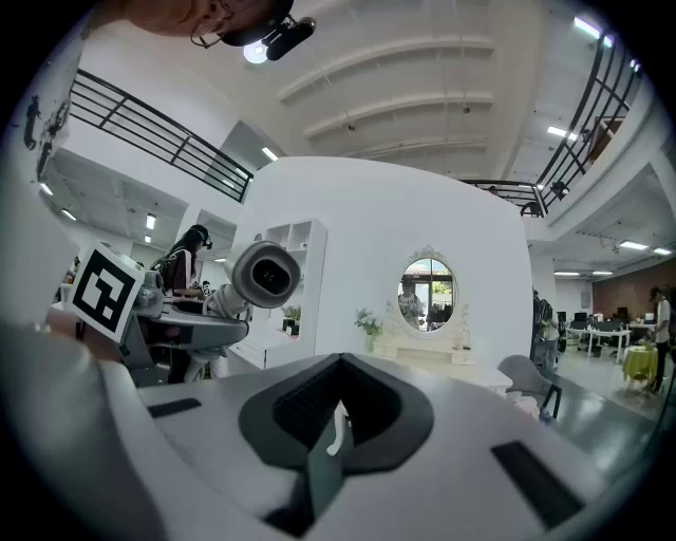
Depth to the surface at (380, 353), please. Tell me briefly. Approximately 104 cm.
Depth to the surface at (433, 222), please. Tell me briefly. Approximately 119 cm.
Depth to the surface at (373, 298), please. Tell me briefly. Approximately 128 cm.
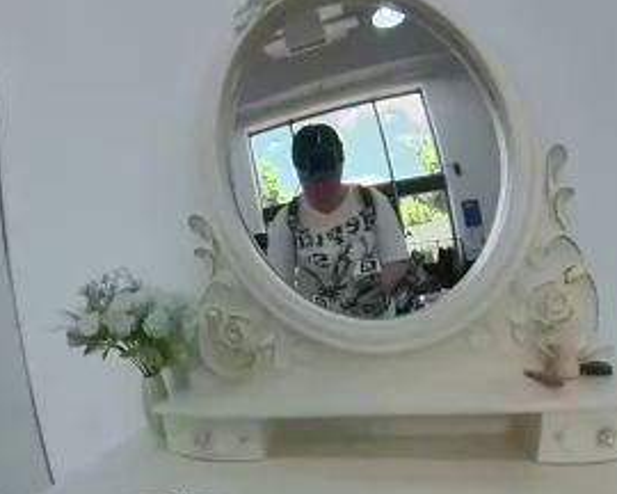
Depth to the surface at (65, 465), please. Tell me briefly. Approximately 67 cm.
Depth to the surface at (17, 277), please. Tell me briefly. Approximately 73 cm.
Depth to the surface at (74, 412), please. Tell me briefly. Approximately 67 cm.
